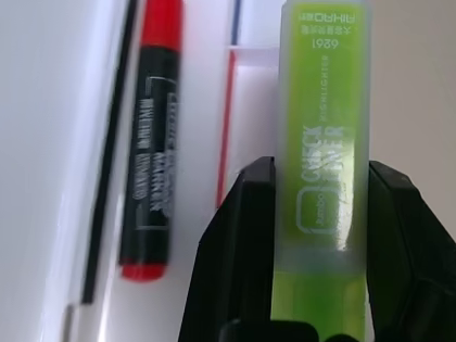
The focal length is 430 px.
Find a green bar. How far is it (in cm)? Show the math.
Pixel: (324, 128)
Endpoints: (275, 163), (367, 163)
Span in the image = 367 - 275 = 92 px
Physical span: about 2.3 cm
Distance from the camera = focal length * physical span / span in the image = 430 * 2.3 / 92 = 10.7 cm
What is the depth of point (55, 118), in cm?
16.4
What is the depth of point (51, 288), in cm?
15.6
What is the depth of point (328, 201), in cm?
10.6
